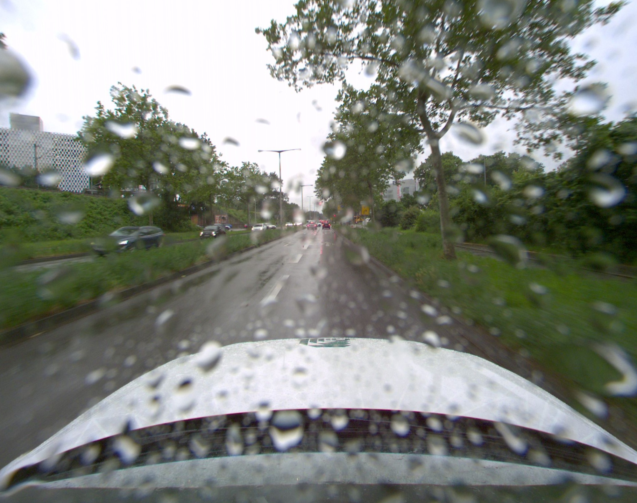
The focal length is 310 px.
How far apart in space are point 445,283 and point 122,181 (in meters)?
23.6

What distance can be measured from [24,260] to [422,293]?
1565cm

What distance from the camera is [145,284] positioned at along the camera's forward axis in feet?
24.2

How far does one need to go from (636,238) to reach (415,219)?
3237 cm

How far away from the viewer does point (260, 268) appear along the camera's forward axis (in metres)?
10.3

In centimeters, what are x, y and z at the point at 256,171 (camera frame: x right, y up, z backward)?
(-1180, 1499, -5710)

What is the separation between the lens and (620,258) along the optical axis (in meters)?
10.3

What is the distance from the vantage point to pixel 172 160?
22.4 meters

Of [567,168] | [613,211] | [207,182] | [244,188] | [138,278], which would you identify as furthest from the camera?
[244,188]

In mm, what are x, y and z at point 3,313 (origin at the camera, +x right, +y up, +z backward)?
(-4373, -832, -4413)

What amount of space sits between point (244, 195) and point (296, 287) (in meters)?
48.4

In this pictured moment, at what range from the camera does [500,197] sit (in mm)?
16702

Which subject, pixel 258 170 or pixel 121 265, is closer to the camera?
pixel 121 265

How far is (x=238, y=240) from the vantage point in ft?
50.6

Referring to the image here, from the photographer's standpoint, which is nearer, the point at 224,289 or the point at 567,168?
the point at 224,289

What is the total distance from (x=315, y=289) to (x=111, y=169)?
22.1 metres

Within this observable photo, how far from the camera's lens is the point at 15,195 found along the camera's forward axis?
102ft

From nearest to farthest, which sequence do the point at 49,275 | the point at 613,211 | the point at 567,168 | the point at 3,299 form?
the point at 3,299
the point at 49,275
the point at 613,211
the point at 567,168

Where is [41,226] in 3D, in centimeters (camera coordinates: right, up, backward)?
(-2600, 238, -2901)

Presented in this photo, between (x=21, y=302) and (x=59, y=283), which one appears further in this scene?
(x=59, y=283)

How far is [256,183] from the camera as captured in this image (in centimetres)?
5357

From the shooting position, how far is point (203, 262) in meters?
11.0

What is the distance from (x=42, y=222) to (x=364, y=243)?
3259cm
